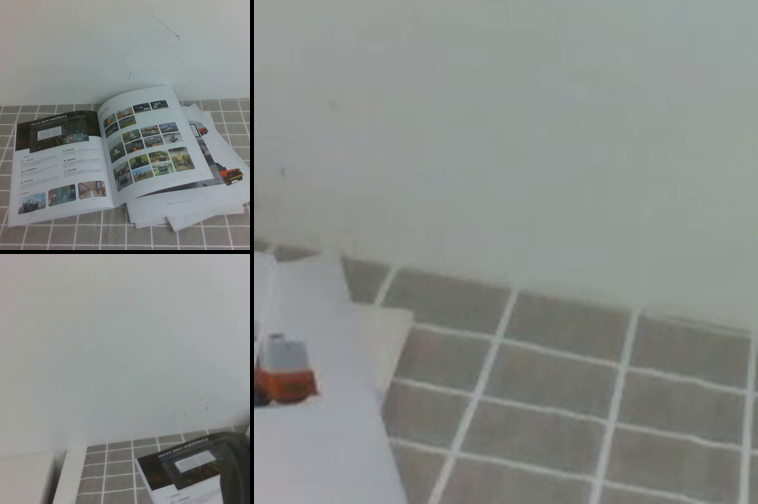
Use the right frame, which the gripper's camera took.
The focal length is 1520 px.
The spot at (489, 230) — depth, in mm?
593
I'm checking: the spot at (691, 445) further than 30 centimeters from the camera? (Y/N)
Y
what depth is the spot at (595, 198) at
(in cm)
58.1
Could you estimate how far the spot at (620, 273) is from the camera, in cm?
59.4
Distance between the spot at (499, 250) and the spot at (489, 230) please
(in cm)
0.9
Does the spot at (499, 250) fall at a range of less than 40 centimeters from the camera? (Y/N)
N
